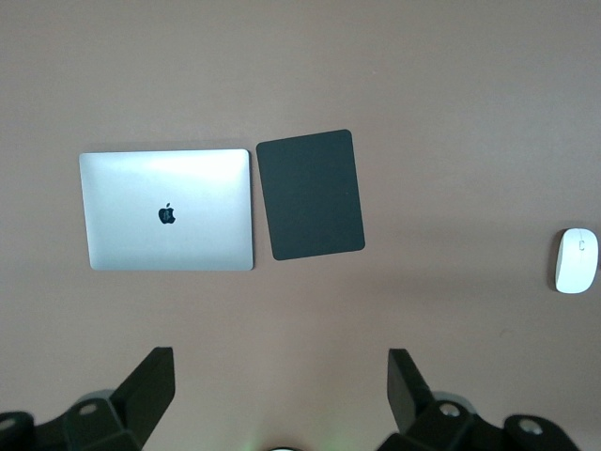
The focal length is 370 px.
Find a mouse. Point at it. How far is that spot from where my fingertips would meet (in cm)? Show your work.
Where the fingertips would meet: pixel (280, 367), depth: about 16.4 cm
Mouse: pixel (575, 261), depth: about 59.8 cm
Ahead = object depth - fingertip depth = 59.8 - 16.4 = 43.4 cm
Right of the fingertips: about 46.1 cm
Down from the fingertips: about -0.9 cm
Distance = sqrt(ahead^2 + right^2 + down^2) = sqrt(43.4^2 + 46.1^2 + (-0.9)^2) = 63.3 cm
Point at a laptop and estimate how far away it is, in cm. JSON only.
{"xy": [169, 210], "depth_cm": 63.9}
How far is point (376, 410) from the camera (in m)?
0.68
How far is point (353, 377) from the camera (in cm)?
67.3
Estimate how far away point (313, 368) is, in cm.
67.5
